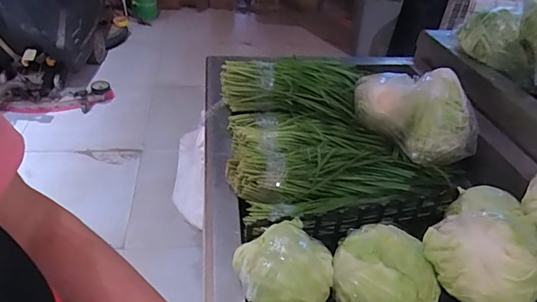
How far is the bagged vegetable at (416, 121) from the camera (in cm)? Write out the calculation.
Endpoints: (356, 114), (475, 114)
True size ≈ 24.8 cm
Apparent size = 475 - 356 = 119 px
Focal length ≈ 420 px
Depth = focal length · true size / apparent size = 420 · 24.8 / 119 = 87.5 cm
